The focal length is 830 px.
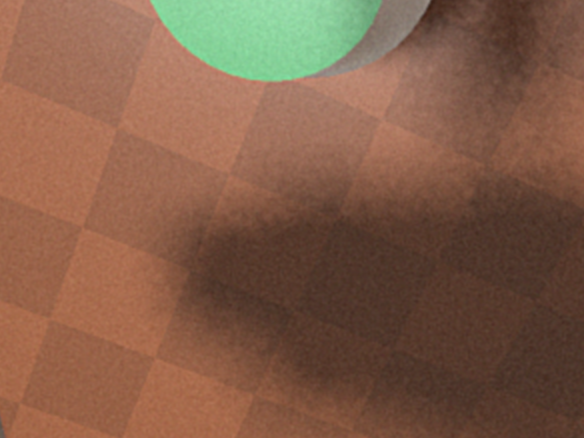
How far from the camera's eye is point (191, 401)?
0.285 meters

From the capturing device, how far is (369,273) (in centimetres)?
26.0

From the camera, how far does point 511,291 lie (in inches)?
10.07

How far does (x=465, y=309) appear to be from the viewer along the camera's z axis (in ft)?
0.854

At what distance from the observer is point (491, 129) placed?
23.7 centimetres

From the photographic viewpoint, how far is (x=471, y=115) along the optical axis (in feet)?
0.776
